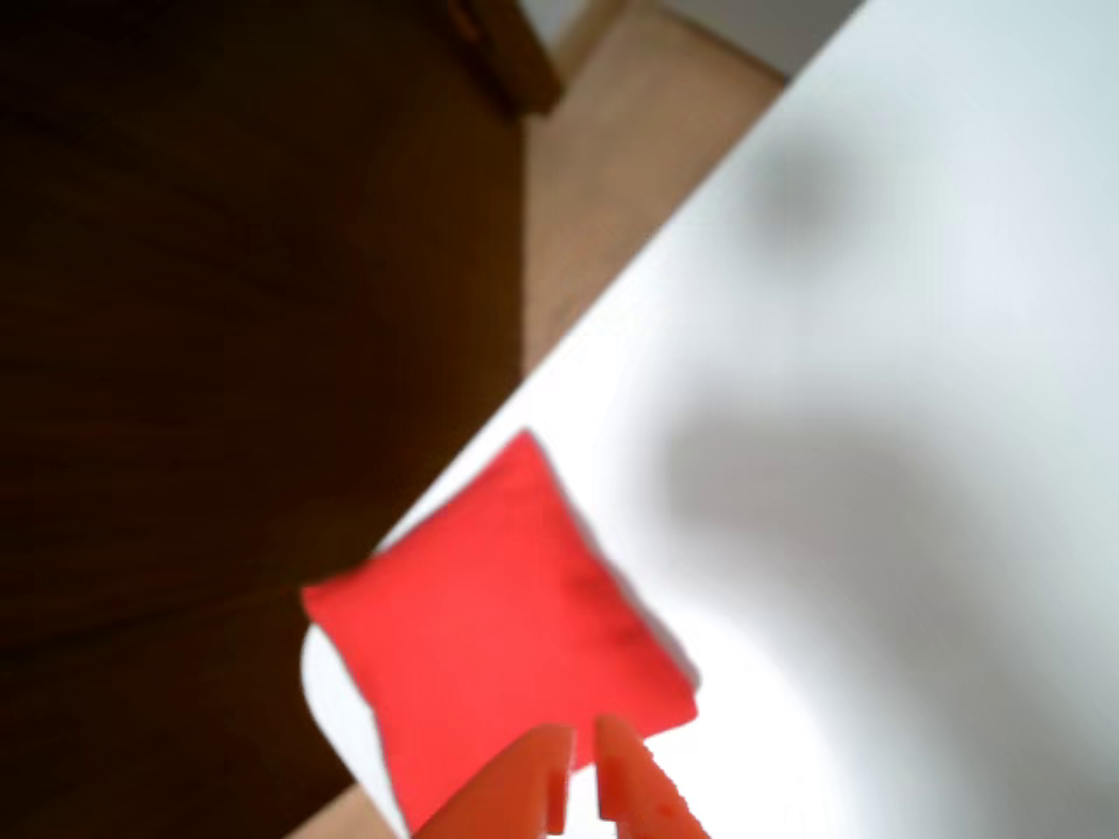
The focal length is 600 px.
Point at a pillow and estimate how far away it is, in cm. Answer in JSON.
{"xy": [486, 628], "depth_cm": 17.8}
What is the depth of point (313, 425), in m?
0.463
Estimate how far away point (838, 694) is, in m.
0.171
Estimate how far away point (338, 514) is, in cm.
48.7
